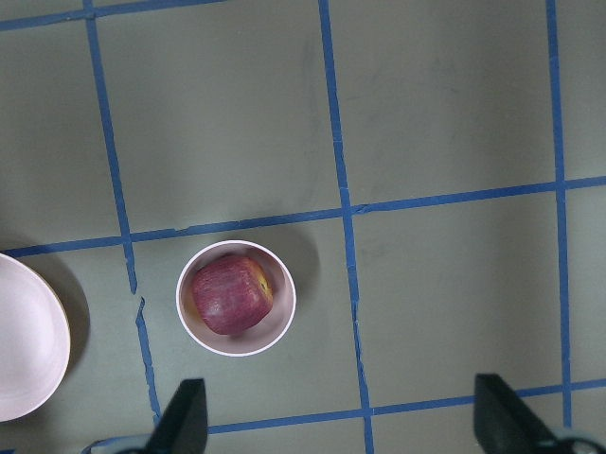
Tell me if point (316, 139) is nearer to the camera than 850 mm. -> yes
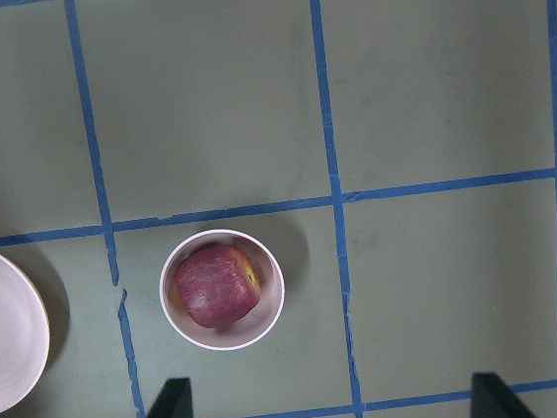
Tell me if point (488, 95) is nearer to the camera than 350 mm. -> no
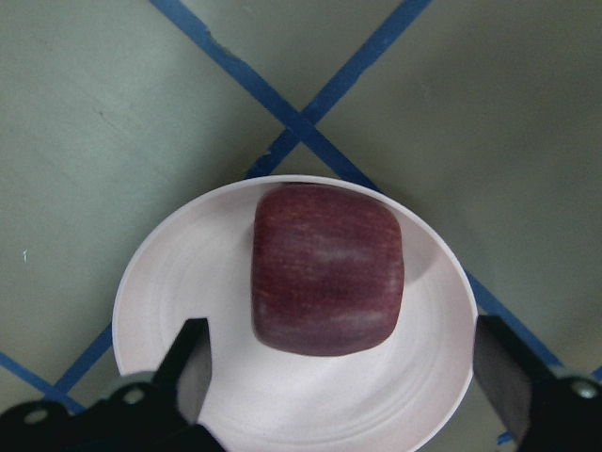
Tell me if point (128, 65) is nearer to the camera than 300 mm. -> yes
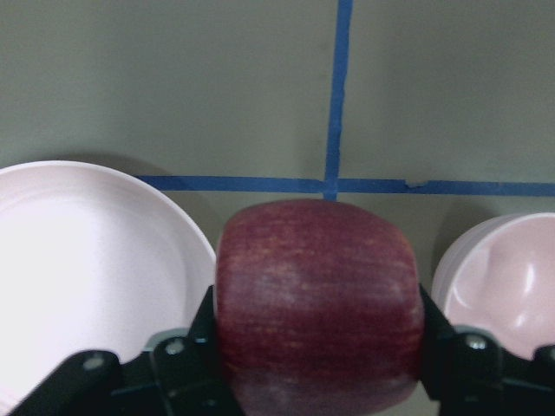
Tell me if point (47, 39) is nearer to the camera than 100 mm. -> no
